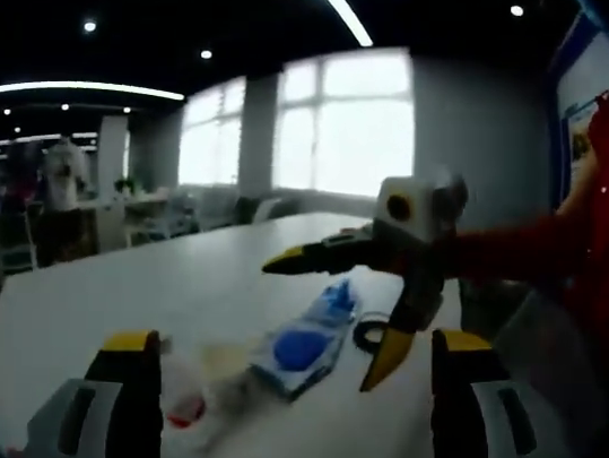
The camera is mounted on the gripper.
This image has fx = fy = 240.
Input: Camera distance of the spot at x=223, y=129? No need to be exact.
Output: ~3.5 meters.
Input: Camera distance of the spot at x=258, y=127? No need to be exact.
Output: ~3.1 meters.
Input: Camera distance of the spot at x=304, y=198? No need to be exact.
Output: ~2.9 meters.
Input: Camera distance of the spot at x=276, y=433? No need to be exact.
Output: ~0.2 meters.
